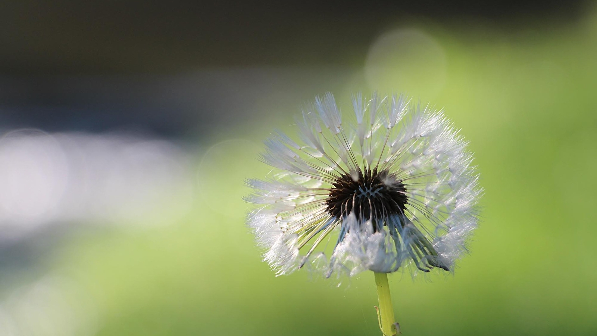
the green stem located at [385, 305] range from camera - 11.1 centimetres
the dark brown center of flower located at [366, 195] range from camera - 12.3 centimetres
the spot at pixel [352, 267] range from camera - 11.4 centimetres
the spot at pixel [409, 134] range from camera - 13.0 centimetres
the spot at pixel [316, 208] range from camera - 13.4 centimetres
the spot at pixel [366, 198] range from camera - 12.2 centimetres
